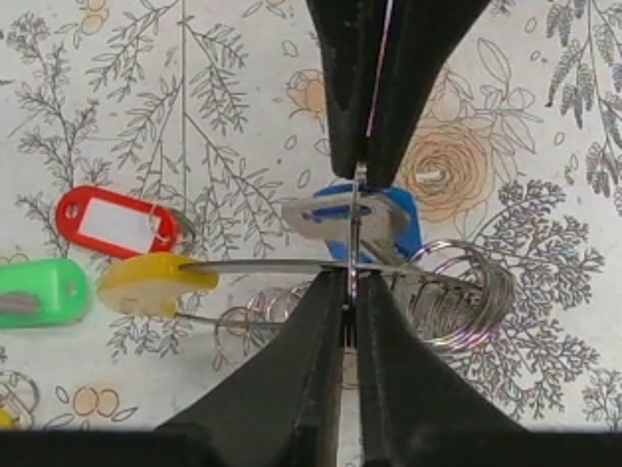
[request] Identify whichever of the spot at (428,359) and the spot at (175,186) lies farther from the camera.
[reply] The spot at (175,186)
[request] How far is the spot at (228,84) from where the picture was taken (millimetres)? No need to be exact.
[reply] 297 mm
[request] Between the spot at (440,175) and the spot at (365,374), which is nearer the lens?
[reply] The spot at (365,374)
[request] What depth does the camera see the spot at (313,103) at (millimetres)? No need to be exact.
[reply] 289 mm
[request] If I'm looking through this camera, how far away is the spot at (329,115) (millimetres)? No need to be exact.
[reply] 130 mm
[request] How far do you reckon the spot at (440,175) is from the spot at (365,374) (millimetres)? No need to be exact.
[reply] 185 mm
